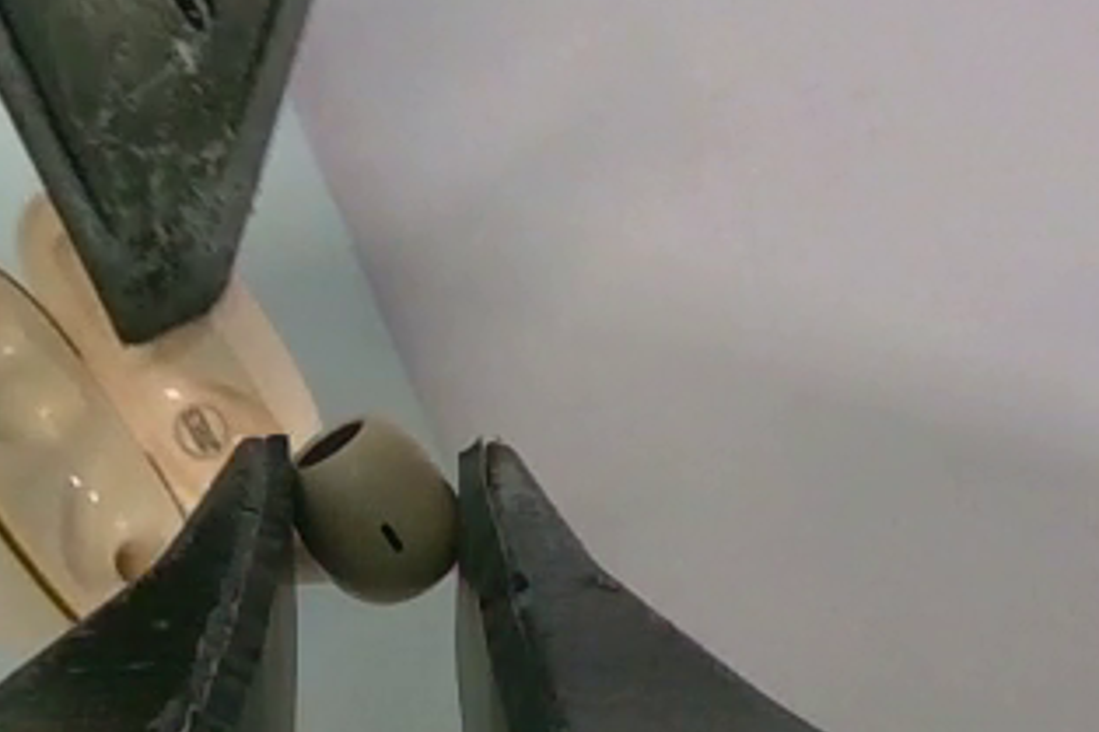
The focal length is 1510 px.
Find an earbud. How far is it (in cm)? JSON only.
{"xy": [376, 513], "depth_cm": 14.1}
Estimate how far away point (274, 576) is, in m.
0.104
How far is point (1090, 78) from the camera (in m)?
0.586
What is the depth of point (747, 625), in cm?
68.9
